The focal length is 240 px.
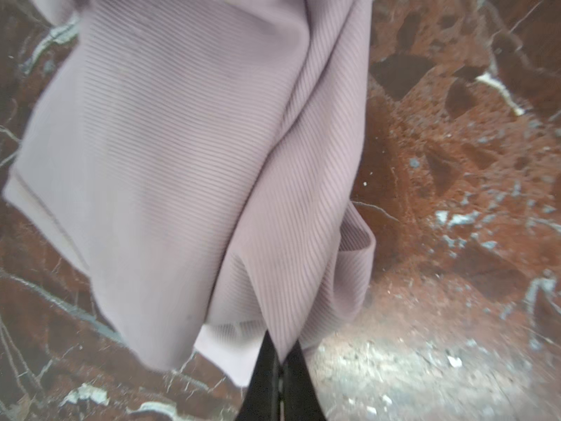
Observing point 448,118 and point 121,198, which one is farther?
point 448,118

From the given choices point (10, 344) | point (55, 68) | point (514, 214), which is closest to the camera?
point (514, 214)

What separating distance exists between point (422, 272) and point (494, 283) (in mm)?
34

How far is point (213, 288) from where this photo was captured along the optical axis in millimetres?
105

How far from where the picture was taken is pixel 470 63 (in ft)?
0.391

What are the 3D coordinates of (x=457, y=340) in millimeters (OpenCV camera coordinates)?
(95, 65, 125)

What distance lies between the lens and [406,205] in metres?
0.130

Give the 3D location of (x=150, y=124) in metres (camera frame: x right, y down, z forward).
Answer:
(-0.053, -0.033, 0.097)

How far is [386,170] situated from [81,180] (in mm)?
154

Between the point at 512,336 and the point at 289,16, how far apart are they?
17.6 cm

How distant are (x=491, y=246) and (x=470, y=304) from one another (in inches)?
1.20

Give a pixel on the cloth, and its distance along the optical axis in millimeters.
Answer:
(187, 164), 98 millimeters

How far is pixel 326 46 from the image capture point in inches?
3.66

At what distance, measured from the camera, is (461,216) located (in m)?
0.122

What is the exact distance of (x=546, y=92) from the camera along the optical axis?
11.1 cm

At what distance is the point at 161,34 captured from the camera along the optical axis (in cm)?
9.3

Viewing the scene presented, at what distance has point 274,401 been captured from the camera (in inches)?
2.50

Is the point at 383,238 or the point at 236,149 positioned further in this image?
the point at 383,238
